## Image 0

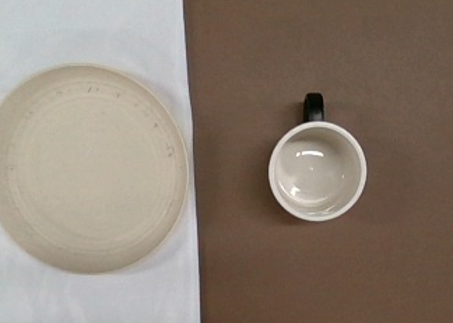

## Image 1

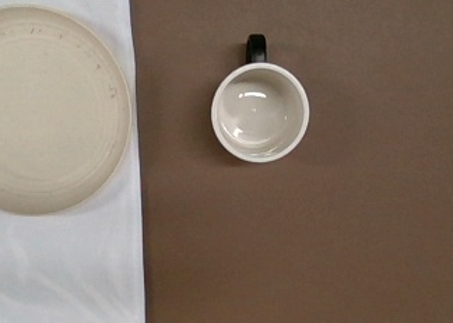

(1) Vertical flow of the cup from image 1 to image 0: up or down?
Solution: Down.
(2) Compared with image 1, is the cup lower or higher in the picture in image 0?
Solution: Lower.
